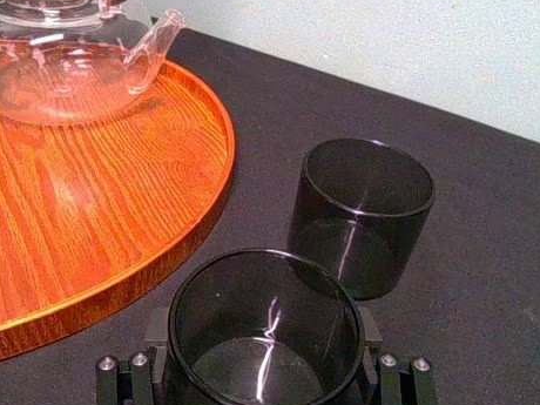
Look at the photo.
Of the two, the spot at pixel (191,83) and the spot at pixel (66,20), which one is farther back? Reply in plain English.
I think the spot at pixel (191,83).
How far is the spot at pixel (330,222) from where the picture was taken? Reply in plain English.
About 223 millimeters from the camera.
Depth difference? the spot at pixel (141,46) vs. the spot at pixel (75,325). Reply in plain English.
Roughly 105 millimeters.
From where this photo was taken, how far away is the spot at pixel (507,365)? Reply in plain English.
Maybe 224 millimeters.
how far is the spot at pixel (75,325) from the spot at pixel (66,20) in real life
Reply in plain English.
Around 204 millimeters.
Next, the distance between the spot at pixel (397,144) and the spot at pixel (330,222). Reply in plain English.
Approximately 174 millimeters.
Give me the depth of the spot at pixel (397,144). Reply in plain English.
It's about 371 millimeters away.
